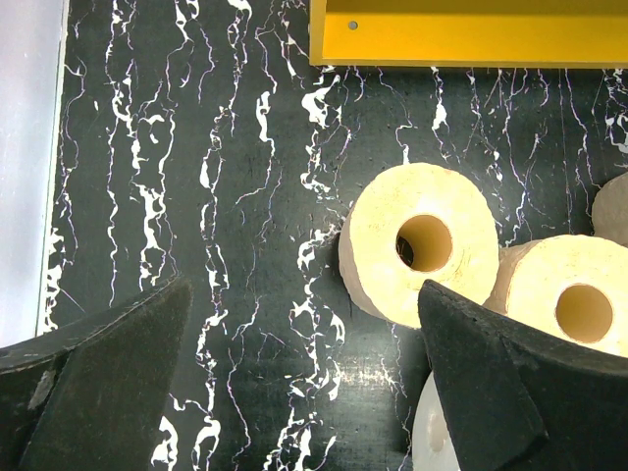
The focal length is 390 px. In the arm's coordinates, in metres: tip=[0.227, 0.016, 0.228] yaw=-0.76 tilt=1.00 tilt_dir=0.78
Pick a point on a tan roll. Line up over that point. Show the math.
Tan roll: at (424, 205)
Spot straight below the gripper: (297, 286)
Error right in the picture ≈ 0.087 m
Error up in the picture ≈ 0.055 m
Picture right, in the arm's axes = (cos(yaw), sin(yaw)) = (cos(-0.76), sin(-0.76)) = (0.725, -0.689)
Picture up, in the arm's axes = (-sin(yaw), cos(yaw)) = (0.689, 0.725)
Move = error right · picture right + error up · picture up = 0.087 · (0.725, -0.689) + 0.055 · (0.689, 0.725) = (0.101, -0.020) m
Goal = tip + move = (0.227, 0.016) + (0.101, -0.020) = (0.328, -0.004) m
Distance to move = √(0.101² + (-0.020)²) = 0.103 m
Lined up already (within 0.02 m)? 0.103 ≥ 0.02, so no
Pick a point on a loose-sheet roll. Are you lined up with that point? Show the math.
Loose-sheet roll: at (559, 285)
Spot straight below the gripper: (297, 286)
Error right in the picture ≈ 0.179 m
Error up in the picture ≈ 0.000 m
Picture right, in the arm's axes = (cos(yaw), sin(yaw)) = (cos(-0.76), sin(-0.76)) = (0.725, -0.689)
Picture up, in the arm's axes = (-sin(yaw), cos(yaw)) = (0.689, 0.725)
Move = error right · picture right + error up · picture up = 0.179 · (0.725, -0.689) + 0.000 · (0.689, 0.725) = (0.130, -0.123) m
Goal = tip + move = (0.227, 0.016) + (0.130, -0.123) = (0.357, -0.107) m
Distance to move = √(0.130² + (-0.123)²) = 0.179 m
Lined up (within 0.02 m)? 0.179 ≥ 0.02, so no
